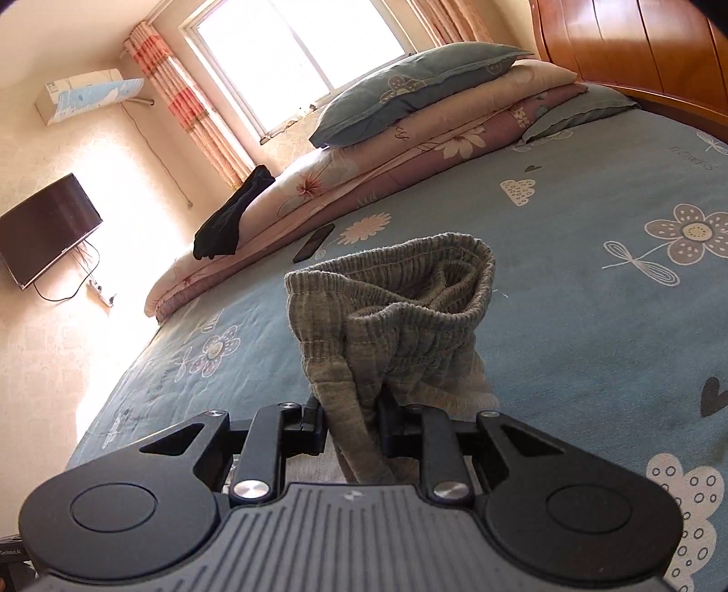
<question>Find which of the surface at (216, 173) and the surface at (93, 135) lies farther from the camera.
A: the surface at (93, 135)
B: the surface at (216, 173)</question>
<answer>B: the surface at (216, 173)</answer>
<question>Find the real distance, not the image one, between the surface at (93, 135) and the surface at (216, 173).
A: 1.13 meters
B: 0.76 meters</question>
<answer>A: 1.13 meters</answer>
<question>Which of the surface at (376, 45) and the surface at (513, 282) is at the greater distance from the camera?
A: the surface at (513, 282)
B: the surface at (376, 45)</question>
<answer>B: the surface at (376, 45)</answer>
